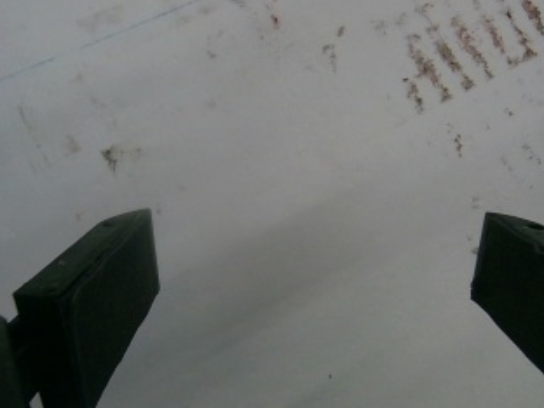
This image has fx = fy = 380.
[request] What distance is the point at 187,238 from the camera at?
[reply] 13.6 cm.
[request] So how far is the point at 354,93 from the point at 187,238?
[reply] 8.4 cm.
[request] What's the distance from my viewpoint to the point at 354,93?
[reply] 14.7 cm.
